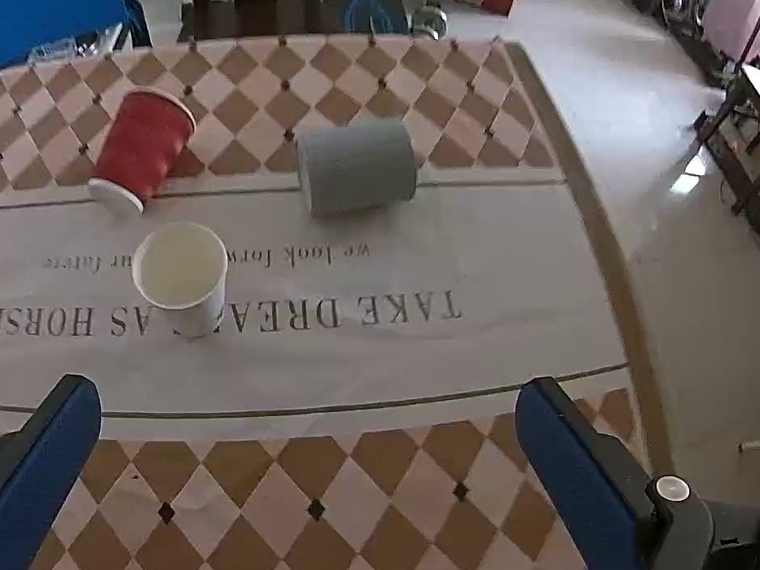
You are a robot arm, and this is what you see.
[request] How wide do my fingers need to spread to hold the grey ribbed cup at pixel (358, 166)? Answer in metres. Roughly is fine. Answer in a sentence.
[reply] The grey ribbed cup at pixel (358, 166) is roughly 0.11 m across.
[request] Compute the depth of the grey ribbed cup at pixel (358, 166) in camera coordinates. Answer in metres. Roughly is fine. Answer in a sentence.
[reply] As far as I can tell, the grey ribbed cup at pixel (358, 166) is 0.45 m from the camera.
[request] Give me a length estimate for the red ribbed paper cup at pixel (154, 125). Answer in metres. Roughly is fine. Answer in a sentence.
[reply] Taking its longest dimension, the red ribbed paper cup at pixel (154, 125) measures about 0.13 m.
